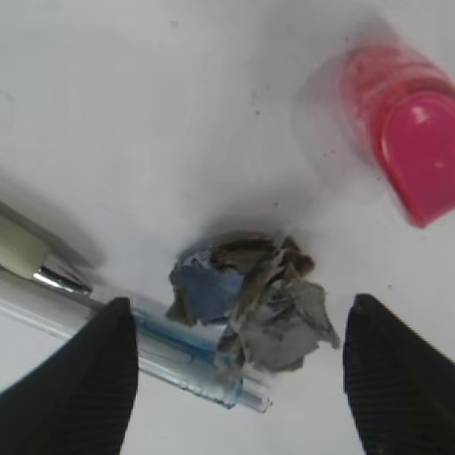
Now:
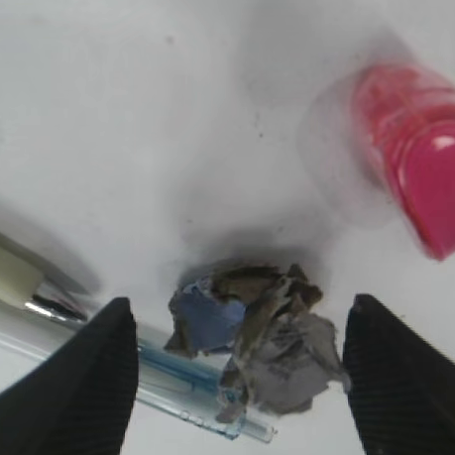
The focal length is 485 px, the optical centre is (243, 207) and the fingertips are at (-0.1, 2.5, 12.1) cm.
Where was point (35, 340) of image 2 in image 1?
[43, 310]
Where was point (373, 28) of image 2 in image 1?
[360, 14]
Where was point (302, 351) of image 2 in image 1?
[294, 314]
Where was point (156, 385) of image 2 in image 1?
[157, 354]
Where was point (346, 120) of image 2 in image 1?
[335, 96]
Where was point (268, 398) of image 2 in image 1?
[262, 357]
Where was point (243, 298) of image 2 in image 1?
[240, 267]
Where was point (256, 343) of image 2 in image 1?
[251, 306]
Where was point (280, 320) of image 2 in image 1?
[274, 286]
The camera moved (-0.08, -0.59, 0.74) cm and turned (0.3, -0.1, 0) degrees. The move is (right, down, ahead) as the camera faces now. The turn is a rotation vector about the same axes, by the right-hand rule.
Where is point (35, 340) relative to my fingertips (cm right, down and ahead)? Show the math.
Same point in image 1: (43, 310)
Lens distortion: small
With the camera's turn undone = (43, 310) rotated by (-0.3, 0.1, 0) degrees = (44, 313)
Shift in y = 313 − 340 = -27 px
Pixels from centre = 313 − 207 = 106 px
Depth = (focal length × move down − pixels from centre × move ahead) ÷ shift = (485 × (-0.59) − 106 × 0.74) ÷ (-27) = (-286.15 − 78.44) ÷ (-27) = -364.59 ÷ (-27) = 13.5 cm
Right of the camera = (x − centre x) × depth ÷ focal length = (35 − 243) × 13.5 ÷ 485 = -5.8 cm
Down from the camera = (y − centre y) × depth ÷ focal length = (340 − 207) × 13.5 ÷ 485 = 3.7 cm
From the fingertips = (right, down, depth) − fingertips = (-5.8, 3.7, 13.5) − (-0.1, 2.5, 12.1) = (-5.7, 1.2, 1.4) cm
Would the fingertips close on that exact spot? no
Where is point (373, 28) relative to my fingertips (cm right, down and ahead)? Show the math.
Same point in image 1: (360, 14)
Lens distortion: small
With the camera's turn undone = (360, 14) rotated by (-0.3, 0.1, 0) degrees = (361, 17)
Shift in x = 361 − 373 = -12 px
Pixels from centre = 361 − 243 = 118 px
Depth = (focal length × move right − pixels from centre × move ahead) ÷ shift = (485 × (-0.08) − 118 × 0.74) ÷ (-12) = (-38.8 − 87.32) ÷ (-12) = -126.12 ÷ (-12) = 10.5 cm
Right of the camera = (x − centre x) × depth ÷ focal length = (373 − 243) × 10.5 ÷ 485 = 2.8 cm
Down from the camera = (y − centre y) × depth ÷ focal length = (28 − 207) × 10.5 ÷ 485 = -3.9 cm
From the fingertips = (right, down, depth) − fingertips = (2.8, -3.9, 10.5) − (-0.1, 2.5, 12.1) = (2.9, -6.4, -1.6) cm
Would the fingertips close on that exact spot? no
